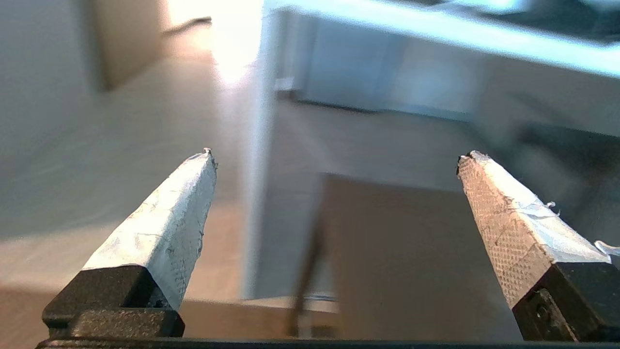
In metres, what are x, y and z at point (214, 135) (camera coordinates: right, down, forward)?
(-0.520, -0.232, 1.685)

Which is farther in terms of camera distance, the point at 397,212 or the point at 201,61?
the point at 201,61

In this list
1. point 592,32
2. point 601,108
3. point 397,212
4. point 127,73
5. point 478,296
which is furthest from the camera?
point 127,73

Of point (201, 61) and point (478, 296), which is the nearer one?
point (478, 296)

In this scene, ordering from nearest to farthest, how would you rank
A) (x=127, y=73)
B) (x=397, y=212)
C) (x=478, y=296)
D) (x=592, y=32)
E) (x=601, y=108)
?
(x=478, y=296) < (x=397, y=212) < (x=592, y=32) < (x=601, y=108) < (x=127, y=73)

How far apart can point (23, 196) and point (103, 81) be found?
1.020m

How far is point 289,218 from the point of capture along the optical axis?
4.182 ft

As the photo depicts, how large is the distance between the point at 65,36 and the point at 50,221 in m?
0.904

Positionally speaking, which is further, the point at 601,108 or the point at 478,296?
the point at 601,108

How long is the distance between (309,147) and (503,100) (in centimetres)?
136.1

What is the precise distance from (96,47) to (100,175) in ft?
3.089

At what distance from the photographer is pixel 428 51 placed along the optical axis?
2242 mm

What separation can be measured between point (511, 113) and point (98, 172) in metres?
2.298

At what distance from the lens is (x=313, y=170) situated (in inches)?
62.92

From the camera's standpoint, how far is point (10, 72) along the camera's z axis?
1161mm

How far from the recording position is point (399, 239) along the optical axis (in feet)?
1.506

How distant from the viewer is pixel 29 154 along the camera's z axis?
1281mm

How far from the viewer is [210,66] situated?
8.321 ft

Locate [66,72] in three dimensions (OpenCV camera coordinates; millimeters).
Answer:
(-1136, -491, 1439)

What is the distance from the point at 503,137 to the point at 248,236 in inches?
75.31

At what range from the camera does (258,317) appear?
90.9cm

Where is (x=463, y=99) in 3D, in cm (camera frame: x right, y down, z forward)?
(120.2, -62.7, 246.1)

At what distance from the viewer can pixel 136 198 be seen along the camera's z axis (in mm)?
1206
